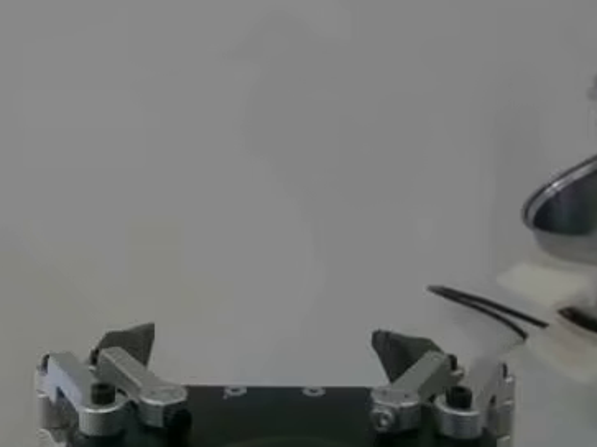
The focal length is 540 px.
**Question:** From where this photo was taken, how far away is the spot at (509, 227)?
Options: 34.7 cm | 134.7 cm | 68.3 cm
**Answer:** 68.3 cm

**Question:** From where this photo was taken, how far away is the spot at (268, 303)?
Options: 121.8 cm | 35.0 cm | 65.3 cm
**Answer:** 65.3 cm

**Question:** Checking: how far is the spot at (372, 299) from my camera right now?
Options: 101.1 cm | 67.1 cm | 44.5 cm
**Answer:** 67.1 cm

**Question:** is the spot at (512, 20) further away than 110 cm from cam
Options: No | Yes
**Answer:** No

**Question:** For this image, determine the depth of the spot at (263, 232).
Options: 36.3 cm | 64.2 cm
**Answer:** 64.2 cm

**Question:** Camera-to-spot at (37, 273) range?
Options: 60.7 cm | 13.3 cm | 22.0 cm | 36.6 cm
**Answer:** 60.7 cm

